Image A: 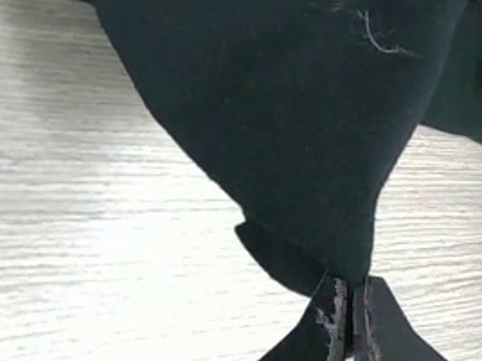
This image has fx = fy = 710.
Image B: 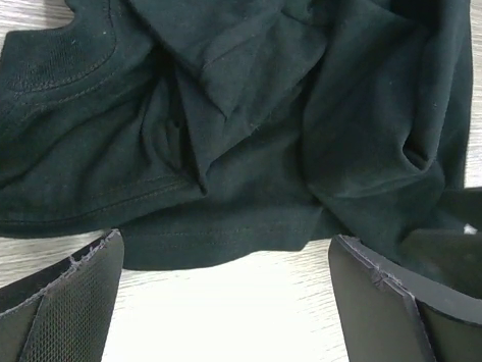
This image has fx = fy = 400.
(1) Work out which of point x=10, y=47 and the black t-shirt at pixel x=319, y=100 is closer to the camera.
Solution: Point x=10, y=47
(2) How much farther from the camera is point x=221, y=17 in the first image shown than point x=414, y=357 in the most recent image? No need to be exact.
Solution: 17 centimeters
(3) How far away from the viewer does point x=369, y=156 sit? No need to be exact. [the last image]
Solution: Approx. 21 centimeters
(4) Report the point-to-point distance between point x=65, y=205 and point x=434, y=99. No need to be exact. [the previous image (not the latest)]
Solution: Approx. 16 centimeters
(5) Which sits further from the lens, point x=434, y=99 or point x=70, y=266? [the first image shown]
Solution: Point x=434, y=99
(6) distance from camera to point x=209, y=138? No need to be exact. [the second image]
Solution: Approx. 20 centimeters
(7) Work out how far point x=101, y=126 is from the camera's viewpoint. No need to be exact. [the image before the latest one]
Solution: Approx. 26 centimeters
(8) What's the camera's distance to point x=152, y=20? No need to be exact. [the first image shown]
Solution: Approx. 24 centimeters
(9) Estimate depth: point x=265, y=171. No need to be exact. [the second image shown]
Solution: Approx. 24 centimeters
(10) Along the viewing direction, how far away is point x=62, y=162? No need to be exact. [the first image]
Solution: Approx. 25 centimeters
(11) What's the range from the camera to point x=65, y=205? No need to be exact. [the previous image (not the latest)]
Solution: Approx. 26 centimeters
